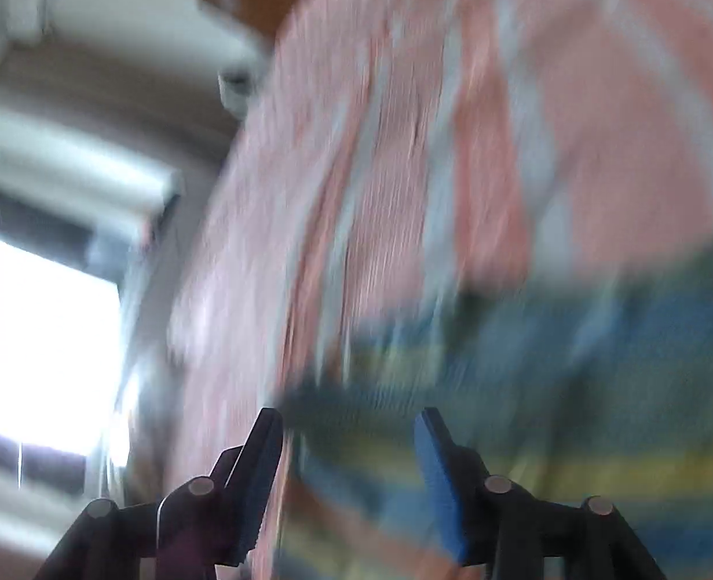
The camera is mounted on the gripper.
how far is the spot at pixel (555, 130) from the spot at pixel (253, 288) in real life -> Around 40.3 centimetres.
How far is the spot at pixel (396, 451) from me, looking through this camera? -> Around 20.0 centimetres.
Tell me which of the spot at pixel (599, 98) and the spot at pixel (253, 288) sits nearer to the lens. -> The spot at pixel (599, 98).
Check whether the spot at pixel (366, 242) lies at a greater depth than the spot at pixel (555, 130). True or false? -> True.
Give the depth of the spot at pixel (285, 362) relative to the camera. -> Around 33.6 centimetres.
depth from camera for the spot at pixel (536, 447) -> Around 13.8 centimetres.
